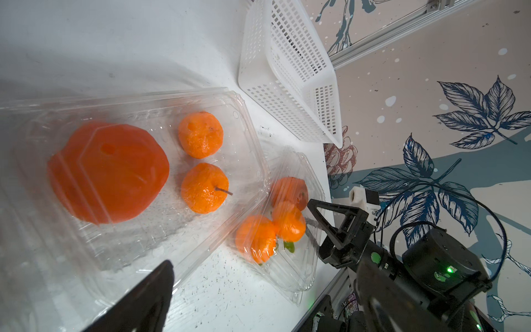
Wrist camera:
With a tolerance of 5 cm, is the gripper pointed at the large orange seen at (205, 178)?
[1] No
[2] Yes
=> [1] No
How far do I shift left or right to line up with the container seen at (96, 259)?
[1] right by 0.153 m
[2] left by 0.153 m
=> [2] left by 0.153 m
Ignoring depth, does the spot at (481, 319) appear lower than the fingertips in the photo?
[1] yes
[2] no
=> [1] yes
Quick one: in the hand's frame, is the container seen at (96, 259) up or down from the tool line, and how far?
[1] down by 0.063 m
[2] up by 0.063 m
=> [1] down by 0.063 m
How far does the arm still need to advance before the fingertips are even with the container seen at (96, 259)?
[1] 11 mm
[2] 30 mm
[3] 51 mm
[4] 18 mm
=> [3] 51 mm
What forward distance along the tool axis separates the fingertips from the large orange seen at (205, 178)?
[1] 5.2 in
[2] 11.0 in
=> [1] 5.2 in
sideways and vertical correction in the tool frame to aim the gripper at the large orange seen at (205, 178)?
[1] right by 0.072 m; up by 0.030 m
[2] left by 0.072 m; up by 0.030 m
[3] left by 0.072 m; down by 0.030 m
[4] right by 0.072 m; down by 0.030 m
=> [3] left by 0.072 m; down by 0.030 m
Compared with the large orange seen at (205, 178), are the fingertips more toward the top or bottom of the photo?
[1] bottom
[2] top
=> [1] bottom
